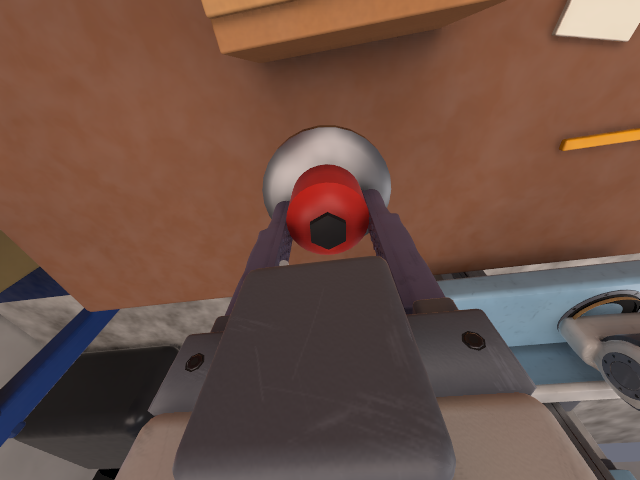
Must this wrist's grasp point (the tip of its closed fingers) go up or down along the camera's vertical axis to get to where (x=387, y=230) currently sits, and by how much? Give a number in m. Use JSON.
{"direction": "down", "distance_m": 0.019}

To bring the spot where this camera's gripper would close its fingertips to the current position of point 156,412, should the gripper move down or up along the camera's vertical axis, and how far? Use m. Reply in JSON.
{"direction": "down", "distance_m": 0.061}

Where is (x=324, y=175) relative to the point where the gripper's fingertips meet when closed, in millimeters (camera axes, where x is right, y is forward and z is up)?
(-3, -33, 13)

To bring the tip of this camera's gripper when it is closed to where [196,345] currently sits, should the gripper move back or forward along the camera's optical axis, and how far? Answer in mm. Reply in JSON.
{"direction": "back", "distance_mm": 103}

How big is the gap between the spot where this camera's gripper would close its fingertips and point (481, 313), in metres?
0.121

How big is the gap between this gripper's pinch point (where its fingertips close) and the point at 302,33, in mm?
130

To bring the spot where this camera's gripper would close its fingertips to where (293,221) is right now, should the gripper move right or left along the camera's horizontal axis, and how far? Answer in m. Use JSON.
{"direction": "left", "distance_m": 0.020}

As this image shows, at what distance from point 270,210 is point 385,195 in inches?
3.23

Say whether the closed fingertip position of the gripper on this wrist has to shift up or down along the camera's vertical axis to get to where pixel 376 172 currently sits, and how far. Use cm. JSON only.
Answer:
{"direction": "up", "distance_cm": 2.0}

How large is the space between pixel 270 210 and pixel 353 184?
67mm

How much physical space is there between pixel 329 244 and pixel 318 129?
70 mm

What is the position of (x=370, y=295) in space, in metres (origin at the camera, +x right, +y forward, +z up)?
(0.009, 0.041, -0.010)

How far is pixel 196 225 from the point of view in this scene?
0.431m

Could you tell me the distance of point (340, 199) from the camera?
0.124 metres

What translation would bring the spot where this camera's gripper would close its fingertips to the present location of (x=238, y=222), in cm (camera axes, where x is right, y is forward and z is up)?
(-15.2, 26.1, 0.8)

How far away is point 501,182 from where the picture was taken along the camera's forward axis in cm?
38.4

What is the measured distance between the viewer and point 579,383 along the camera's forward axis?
1.388 ft

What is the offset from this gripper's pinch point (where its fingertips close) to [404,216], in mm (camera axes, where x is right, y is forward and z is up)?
(144, 253, 18)

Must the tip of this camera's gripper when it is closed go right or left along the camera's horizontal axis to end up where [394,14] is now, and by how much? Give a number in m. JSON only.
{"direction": "right", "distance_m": 0.048}

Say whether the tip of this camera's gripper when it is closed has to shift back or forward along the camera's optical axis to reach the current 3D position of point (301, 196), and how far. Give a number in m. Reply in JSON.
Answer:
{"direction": "back", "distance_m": 0.040}
